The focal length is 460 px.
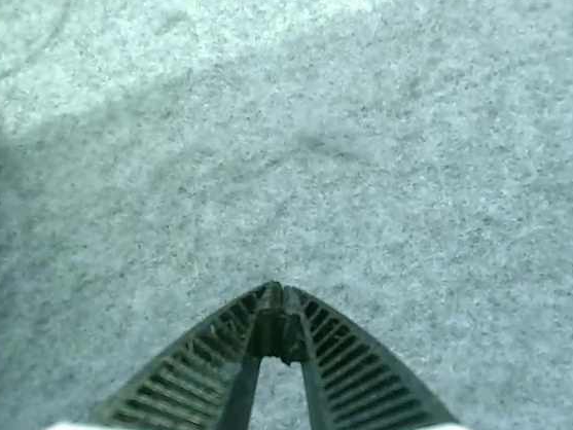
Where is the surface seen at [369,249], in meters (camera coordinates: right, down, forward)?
(0.030, 0.013, 0.167)

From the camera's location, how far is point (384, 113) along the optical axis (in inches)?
7.50

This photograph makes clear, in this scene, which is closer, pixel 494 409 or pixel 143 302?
pixel 494 409

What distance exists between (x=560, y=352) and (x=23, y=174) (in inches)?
8.44

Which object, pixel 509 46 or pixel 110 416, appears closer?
pixel 110 416

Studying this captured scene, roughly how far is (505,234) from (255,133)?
0.345 ft

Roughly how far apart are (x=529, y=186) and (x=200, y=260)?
0.126 metres

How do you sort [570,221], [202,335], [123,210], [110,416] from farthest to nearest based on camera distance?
[123,210] → [570,221] → [202,335] → [110,416]

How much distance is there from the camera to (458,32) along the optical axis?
20.3 centimetres

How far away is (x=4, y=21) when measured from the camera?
0.244 meters

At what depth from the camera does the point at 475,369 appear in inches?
5.77

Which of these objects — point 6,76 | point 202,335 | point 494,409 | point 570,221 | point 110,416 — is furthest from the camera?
point 6,76

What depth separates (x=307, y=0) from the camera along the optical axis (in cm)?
22.3

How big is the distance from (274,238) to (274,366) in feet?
0.150

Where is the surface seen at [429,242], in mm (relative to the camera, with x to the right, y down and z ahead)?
(52, 10, 166)

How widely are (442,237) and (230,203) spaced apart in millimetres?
81

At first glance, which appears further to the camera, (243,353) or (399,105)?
(399,105)

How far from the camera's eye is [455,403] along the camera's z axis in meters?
0.143

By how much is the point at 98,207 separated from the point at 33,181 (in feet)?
0.109

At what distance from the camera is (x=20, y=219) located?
19.2 cm

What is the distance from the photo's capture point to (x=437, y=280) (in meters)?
0.160

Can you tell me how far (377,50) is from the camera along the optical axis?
0.670 feet

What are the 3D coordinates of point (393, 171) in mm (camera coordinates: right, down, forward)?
(42, -17, 179)
